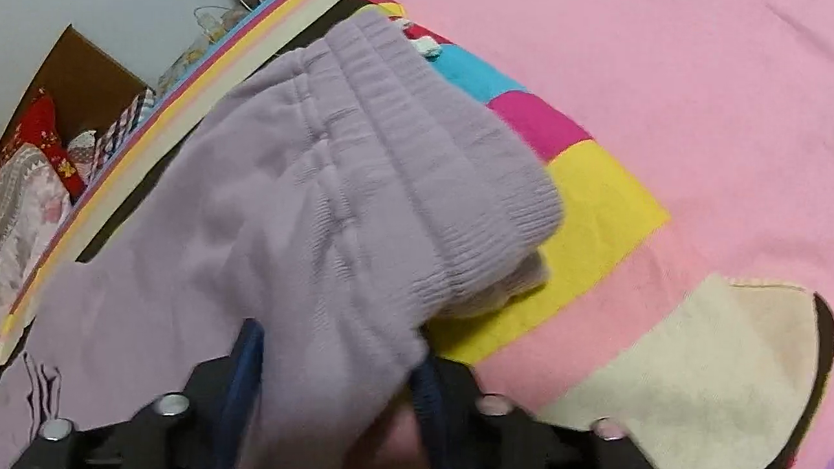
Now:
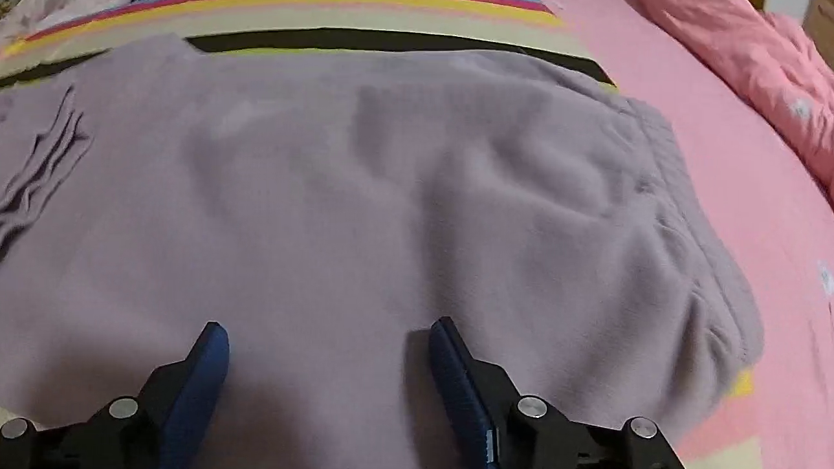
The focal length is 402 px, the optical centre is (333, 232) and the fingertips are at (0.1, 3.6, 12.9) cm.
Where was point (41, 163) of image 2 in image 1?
[39, 412]
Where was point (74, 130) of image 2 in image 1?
[44, 377]
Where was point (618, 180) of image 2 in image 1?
[283, 163]
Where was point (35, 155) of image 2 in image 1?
[34, 409]
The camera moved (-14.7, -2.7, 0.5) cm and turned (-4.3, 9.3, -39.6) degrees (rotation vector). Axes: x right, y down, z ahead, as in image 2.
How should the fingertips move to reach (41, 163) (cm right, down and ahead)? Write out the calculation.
Match in image 1: (39, 412)
Lens distortion: too large to triangulate
Depth by eye ≈ 19.5 cm
Right of the camera ≈ -17.9 cm
Down from the camera ≈ -4.2 cm
From the fingertips = (right, down, depth) − fingertips = (-17.9, -4.2, 19.5) − (0.1, 3.6, 12.9) = (-18.0, -7.8, 6.6) cm
Between the fingers? no
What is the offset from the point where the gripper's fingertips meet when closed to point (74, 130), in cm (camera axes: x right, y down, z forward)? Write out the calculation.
Match in image 1: (44, 377)
Lens distortion: too large to triangulate
Depth by eye ≈ 22.5 cm
Right of the camera ≈ -17.7 cm
Down from the camera ≈ -6.9 cm
From the fingertips = (right, down, depth) − fingertips = (-17.7, -6.9, 22.5) − (0.1, 3.6, 12.9) = (-17.8, -10.5, 9.6) cm
Between the fingers? no
